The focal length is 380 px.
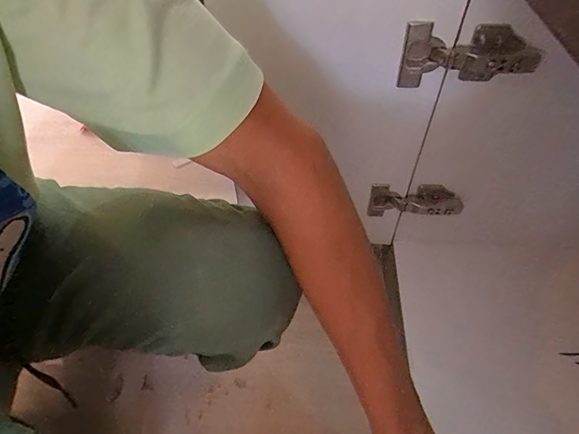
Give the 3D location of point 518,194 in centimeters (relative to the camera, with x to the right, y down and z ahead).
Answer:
(32.5, -3.2, 53.6)

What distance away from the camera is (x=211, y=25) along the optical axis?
217 mm

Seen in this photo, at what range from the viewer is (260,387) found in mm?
531

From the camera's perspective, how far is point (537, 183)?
1.678 ft

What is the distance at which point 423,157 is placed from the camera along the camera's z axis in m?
0.55

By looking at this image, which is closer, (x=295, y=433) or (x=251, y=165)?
(x=251, y=165)

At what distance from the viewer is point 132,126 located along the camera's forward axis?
0.21m

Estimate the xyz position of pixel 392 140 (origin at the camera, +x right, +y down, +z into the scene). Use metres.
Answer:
(0.150, -0.113, 0.551)

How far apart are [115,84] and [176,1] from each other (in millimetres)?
54

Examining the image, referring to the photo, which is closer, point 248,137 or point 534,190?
point 248,137

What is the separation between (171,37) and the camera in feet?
0.64

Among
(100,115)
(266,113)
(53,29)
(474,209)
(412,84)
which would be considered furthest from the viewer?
(474,209)

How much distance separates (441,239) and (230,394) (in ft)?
1.31

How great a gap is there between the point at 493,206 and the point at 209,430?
0.51m

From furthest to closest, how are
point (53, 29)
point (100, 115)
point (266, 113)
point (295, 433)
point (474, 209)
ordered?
point (474, 209)
point (295, 433)
point (266, 113)
point (100, 115)
point (53, 29)

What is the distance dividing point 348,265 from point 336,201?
1.74 inches

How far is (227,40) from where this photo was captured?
22.6 cm

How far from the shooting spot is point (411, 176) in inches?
23.58

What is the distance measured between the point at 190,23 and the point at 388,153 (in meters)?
0.43

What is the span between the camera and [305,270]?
0.26 meters

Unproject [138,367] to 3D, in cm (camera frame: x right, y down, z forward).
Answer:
(-21.8, 21.8, 54.7)

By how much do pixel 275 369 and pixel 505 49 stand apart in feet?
1.58

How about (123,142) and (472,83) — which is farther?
(472,83)
